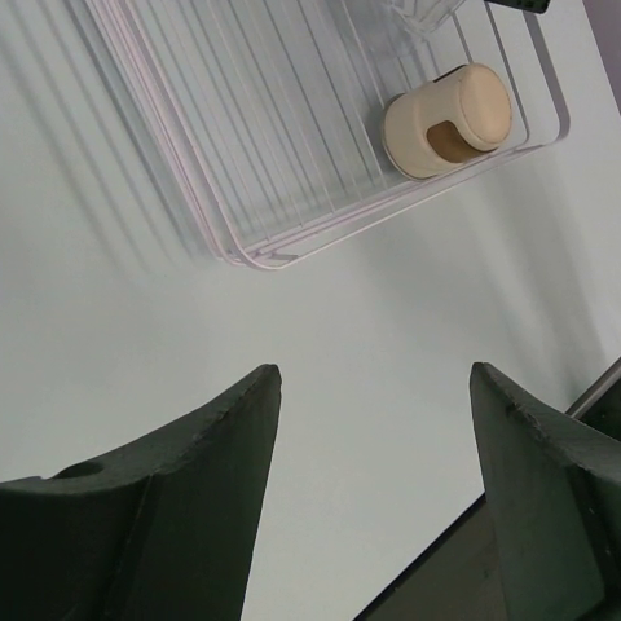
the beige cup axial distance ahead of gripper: 0.27 metres
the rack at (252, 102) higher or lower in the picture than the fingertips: higher
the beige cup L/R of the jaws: right
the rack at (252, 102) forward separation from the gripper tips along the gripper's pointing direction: 0.29 metres
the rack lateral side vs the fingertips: left
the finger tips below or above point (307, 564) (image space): above
